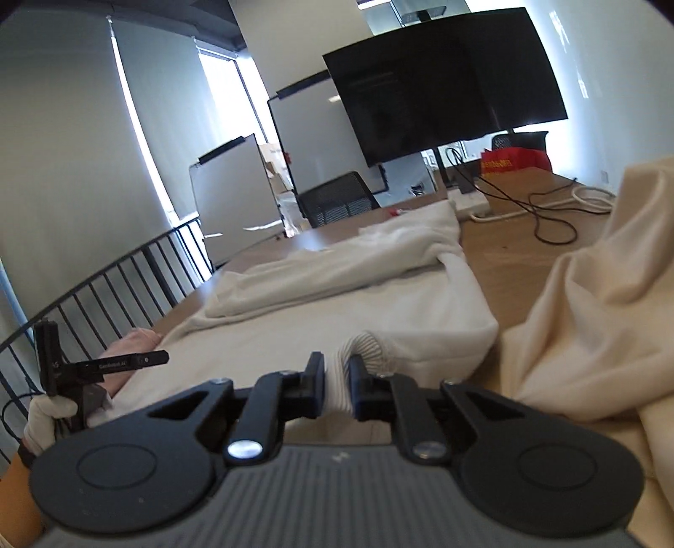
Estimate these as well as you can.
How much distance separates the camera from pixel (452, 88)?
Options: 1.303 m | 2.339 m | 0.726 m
1.303 m
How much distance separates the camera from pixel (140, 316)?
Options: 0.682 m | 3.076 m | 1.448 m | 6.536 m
1.448 m
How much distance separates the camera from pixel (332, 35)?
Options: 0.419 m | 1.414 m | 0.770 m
1.414 m
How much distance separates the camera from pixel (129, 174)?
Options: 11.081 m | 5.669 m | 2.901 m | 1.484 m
1.484 m
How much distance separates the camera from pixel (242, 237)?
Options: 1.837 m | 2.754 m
1.837 m
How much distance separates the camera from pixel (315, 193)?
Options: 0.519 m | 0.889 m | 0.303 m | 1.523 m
1.523 m
